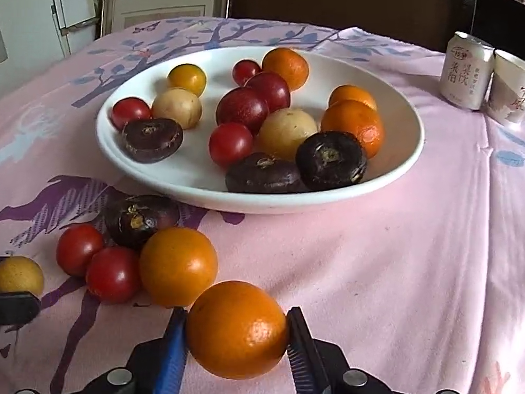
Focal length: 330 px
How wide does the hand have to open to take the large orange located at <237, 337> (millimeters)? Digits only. 36
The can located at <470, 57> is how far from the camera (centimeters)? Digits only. 26.5
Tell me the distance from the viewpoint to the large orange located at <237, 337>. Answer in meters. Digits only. 0.102
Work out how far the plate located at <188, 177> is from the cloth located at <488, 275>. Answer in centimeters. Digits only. 20.5
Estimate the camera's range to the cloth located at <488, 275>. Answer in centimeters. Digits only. 15.7
